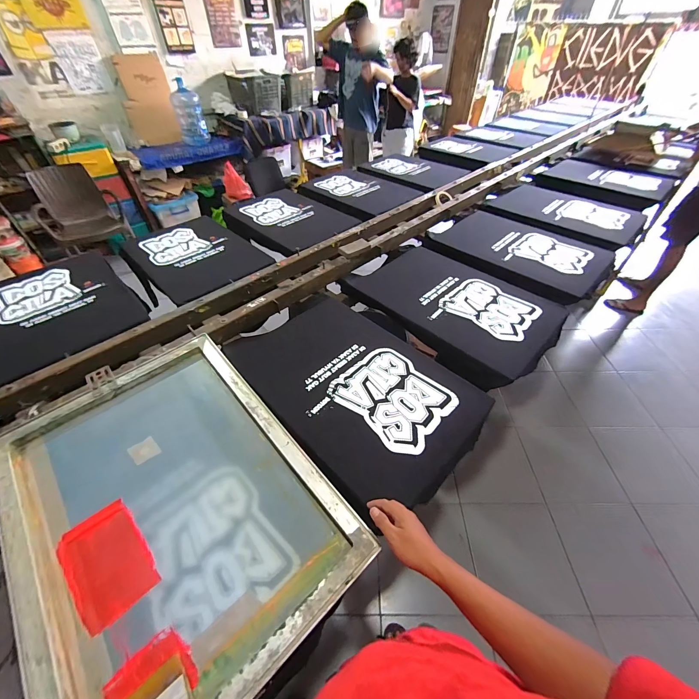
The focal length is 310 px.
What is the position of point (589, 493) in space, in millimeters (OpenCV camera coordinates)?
(1212, 729, 1538)

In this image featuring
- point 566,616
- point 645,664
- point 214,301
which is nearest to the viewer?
point 645,664

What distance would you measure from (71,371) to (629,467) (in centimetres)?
224.1

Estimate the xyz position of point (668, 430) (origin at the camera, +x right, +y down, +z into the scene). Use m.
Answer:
(1.701, 0.429, 1.625)

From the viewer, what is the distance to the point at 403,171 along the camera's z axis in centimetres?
193.3

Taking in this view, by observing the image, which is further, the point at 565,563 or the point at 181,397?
the point at 565,563

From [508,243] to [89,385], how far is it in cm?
146.5

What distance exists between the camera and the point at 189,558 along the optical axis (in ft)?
1.70

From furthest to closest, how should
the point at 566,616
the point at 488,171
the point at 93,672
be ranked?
1. the point at 488,171
2. the point at 566,616
3. the point at 93,672

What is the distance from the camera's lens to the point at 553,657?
0.34 metres

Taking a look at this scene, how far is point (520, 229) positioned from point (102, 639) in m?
1.69

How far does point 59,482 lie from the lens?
58.7 centimetres

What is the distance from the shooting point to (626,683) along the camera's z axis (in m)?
0.29

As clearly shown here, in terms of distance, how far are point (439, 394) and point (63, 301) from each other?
1235mm

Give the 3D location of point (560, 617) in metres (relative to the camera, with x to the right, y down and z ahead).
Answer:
(0.767, 0.973, 1.103)

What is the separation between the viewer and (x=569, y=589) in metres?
1.14

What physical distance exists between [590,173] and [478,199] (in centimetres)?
79.1

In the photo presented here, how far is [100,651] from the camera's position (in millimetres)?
433

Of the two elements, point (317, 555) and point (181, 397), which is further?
point (181, 397)

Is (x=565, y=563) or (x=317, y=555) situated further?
(x=565, y=563)

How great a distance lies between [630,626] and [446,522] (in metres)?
0.75

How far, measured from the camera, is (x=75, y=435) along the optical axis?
2.109ft

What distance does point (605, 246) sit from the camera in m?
1.25
